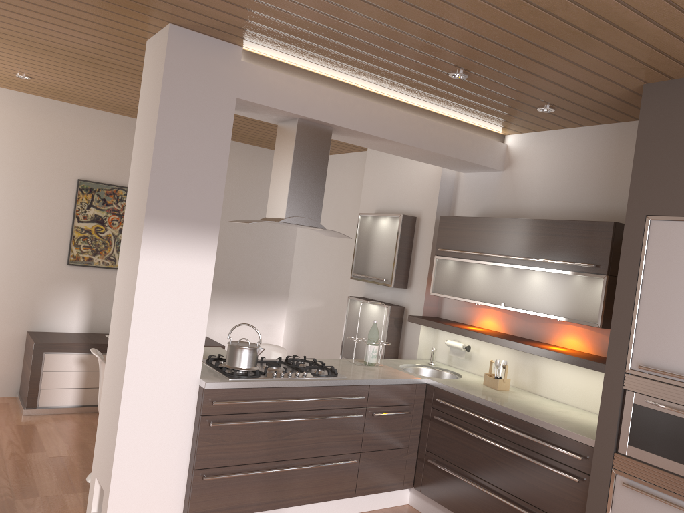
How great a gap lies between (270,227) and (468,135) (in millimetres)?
3038

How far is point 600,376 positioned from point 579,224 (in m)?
0.94

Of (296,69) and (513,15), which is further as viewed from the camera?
(296,69)

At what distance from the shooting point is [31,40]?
356cm

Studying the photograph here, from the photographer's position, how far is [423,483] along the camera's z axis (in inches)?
156

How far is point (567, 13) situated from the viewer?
2.27 metres

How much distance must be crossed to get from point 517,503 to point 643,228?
5.47 ft

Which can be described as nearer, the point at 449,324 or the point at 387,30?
the point at 387,30

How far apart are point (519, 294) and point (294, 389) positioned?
60.8 inches

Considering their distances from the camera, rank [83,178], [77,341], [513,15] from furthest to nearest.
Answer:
1. [83,178]
2. [77,341]
3. [513,15]

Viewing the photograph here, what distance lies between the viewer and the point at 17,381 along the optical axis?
534 centimetres

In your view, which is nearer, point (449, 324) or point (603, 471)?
point (603, 471)

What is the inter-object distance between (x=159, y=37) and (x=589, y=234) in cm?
260

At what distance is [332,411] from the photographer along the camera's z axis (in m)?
3.60

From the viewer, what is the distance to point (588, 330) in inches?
145

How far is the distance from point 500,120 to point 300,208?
5.01 ft

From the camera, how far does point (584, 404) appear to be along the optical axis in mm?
3667

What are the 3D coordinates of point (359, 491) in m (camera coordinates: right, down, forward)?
(0.11, 1.49, 3.77)

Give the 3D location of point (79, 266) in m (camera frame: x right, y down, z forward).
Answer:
(-2.46, 0.10, 5.55)

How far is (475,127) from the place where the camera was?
4.23 meters

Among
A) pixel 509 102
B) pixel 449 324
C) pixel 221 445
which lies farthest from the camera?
pixel 449 324

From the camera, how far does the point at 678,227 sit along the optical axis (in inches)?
108

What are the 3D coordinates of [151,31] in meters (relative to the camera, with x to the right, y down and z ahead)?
(-1.00, -1.18, 3.10)
